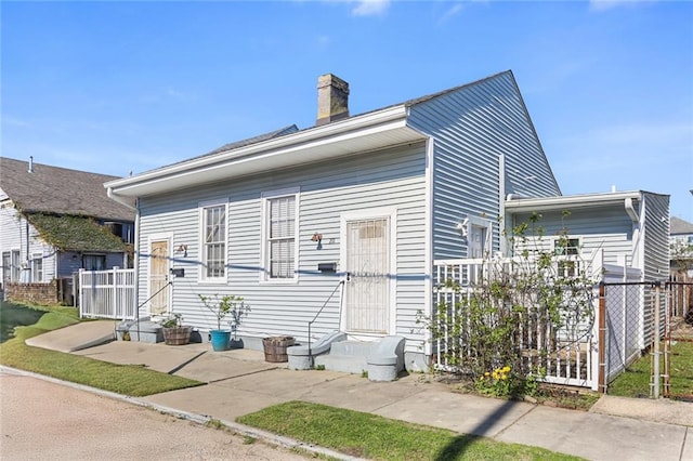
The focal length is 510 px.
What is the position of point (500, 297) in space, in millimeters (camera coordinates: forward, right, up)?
(6988, 2109, -910)

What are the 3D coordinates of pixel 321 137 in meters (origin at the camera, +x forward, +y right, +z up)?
(9.01, -0.45, 1.63)

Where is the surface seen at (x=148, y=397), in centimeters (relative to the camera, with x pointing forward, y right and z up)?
(709, -274, -232)

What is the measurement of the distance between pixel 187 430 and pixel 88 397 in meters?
2.45

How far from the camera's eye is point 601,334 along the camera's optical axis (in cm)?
656

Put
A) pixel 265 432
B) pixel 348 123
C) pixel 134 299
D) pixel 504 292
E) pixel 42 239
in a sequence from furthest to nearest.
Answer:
pixel 42 239 > pixel 134 299 > pixel 348 123 > pixel 504 292 > pixel 265 432

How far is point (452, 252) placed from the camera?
9.26 m

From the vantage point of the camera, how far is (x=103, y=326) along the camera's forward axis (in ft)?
45.1

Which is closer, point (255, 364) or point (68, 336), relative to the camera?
point (255, 364)

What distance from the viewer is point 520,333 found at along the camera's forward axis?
6855mm

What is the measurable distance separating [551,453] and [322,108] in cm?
1035

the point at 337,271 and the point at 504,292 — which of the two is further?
the point at 337,271

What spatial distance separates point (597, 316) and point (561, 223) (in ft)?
18.4

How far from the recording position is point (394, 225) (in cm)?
902

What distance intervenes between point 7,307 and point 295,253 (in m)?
13.8

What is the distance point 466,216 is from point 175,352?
6.64 metres

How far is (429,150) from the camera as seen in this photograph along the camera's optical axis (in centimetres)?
862

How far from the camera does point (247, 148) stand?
10102mm

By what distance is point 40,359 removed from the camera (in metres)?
9.93

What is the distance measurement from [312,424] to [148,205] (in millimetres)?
10324

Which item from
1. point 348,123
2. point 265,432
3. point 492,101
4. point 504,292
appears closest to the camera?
point 265,432

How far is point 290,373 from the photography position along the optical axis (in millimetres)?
8594

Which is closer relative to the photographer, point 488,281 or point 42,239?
point 488,281
